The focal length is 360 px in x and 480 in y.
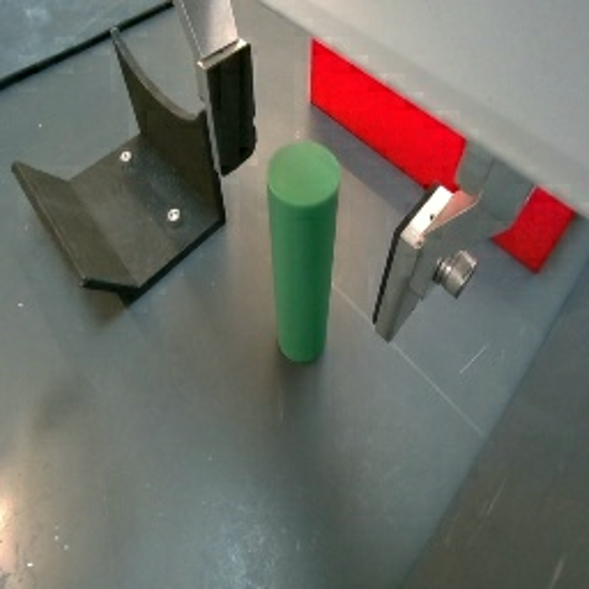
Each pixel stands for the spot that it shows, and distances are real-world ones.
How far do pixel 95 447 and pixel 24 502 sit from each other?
3.9 centimetres

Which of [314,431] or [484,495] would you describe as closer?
[484,495]

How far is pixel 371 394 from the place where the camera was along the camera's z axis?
21.6cm

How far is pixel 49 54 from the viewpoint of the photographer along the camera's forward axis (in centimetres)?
39.7

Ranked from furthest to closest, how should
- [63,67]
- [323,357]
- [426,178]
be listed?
[63,67]
[426,178]
[323,357]

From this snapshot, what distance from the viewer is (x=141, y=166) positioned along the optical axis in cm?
30.4

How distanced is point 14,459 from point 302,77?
0.343 meters

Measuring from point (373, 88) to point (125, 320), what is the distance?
0.234m

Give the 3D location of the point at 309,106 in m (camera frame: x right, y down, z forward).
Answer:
(0.021, -0.138, 0.351)

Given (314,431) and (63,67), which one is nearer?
(314,431)

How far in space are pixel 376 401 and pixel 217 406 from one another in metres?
0.095

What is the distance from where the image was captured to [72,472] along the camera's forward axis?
0.199 m

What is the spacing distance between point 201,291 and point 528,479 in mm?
205

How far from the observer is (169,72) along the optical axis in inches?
15.27

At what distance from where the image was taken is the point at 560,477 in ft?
0.515

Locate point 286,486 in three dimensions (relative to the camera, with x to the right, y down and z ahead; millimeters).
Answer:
(-1, 78, 193)

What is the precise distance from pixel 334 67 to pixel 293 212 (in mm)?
208

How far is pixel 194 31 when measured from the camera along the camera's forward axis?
0.144 meters

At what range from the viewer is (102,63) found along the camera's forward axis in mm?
402

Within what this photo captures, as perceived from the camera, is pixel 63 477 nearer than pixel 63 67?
Yes

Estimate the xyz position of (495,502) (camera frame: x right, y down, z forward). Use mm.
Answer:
(97, 73, 166)

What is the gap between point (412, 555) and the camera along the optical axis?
177 millimetres

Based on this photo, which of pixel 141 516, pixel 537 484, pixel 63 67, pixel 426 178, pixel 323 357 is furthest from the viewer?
pixel 63 67
